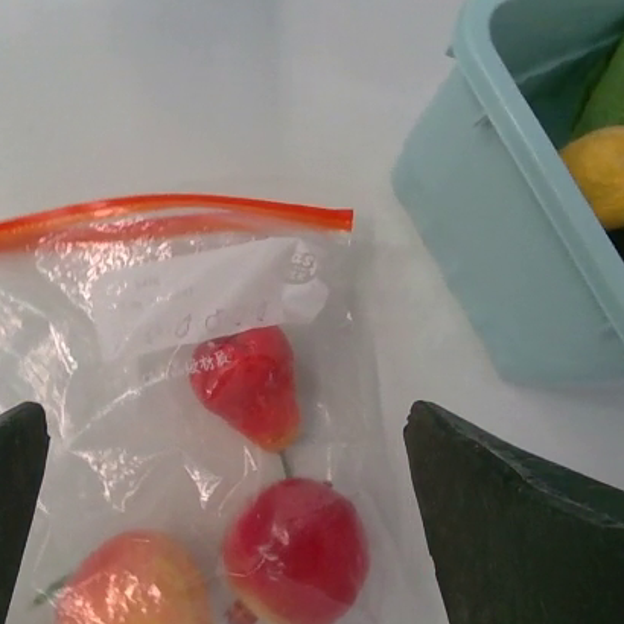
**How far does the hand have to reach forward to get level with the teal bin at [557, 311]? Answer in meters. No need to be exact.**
0.12 m

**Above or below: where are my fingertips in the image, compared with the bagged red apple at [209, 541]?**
above

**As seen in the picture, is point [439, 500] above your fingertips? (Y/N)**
N

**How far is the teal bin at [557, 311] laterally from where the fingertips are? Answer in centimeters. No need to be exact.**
right 17 cm

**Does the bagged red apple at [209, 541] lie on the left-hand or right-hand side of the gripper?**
left

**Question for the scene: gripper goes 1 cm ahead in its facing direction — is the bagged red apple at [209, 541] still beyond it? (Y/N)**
Y

